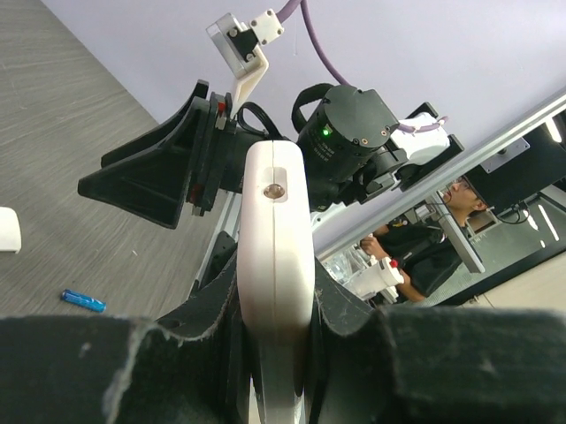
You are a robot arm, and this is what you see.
Tell me which of the spot at (512, 127) and the spot at (393, 329) sits nearer to the lens. Answer in JSON. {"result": "spot at (393, 329)"}
Does the spot at (414, 235) sit beyond the 90 cm mark from the camera? Answer in JSON. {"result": true}
How far back from the lens is the spot at (195, 124)? Measure in centimetres. Answer in JSON. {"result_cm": 24.8}
